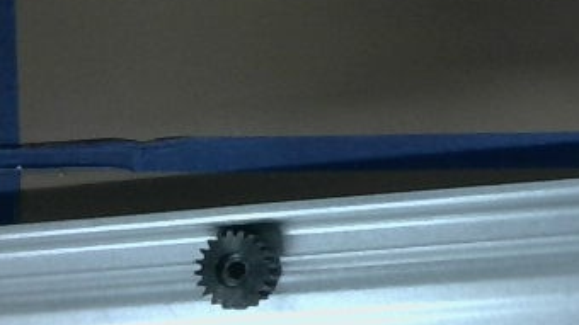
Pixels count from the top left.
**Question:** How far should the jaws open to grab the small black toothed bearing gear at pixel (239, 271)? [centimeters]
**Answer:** about 2.2 cm

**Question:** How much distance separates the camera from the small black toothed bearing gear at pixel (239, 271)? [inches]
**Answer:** about 8.6 in

